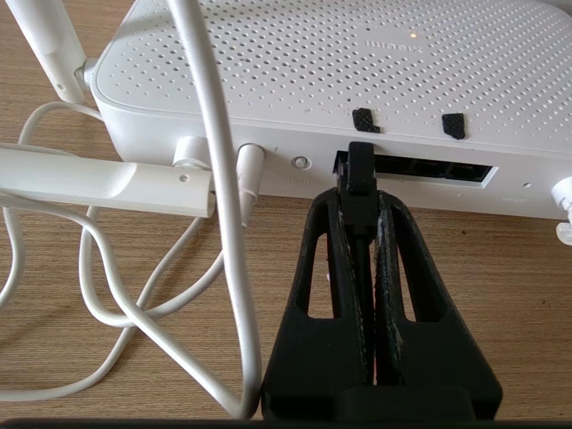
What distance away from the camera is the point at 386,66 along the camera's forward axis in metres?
0.13

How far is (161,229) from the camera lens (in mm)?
156

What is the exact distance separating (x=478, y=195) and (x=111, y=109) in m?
0.12

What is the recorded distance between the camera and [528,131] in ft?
0.38

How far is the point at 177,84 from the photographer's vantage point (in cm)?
12.4

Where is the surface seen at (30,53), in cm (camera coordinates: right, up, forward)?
(-11.7, 7.4, 19.1)

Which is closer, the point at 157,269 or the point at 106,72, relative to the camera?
the point at 106,72

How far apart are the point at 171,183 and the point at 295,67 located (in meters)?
0.06

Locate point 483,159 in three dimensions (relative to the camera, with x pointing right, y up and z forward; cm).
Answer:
(6.2, 1.7, 11.6)

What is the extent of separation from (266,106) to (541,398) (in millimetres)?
139

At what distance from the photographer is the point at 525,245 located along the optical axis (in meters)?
0.15

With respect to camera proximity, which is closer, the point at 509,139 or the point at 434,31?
the point at 509,139

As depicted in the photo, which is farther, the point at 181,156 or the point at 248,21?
the point at 248,21

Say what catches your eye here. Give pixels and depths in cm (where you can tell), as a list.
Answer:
- router (359, 66): 13.2 cm
- ethernet cable (360, 178)

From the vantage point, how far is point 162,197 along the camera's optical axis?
0.10 meters

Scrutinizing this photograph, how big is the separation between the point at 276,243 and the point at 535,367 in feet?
0.35

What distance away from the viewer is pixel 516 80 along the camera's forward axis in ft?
0.43

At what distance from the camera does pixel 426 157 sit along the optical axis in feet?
0.39
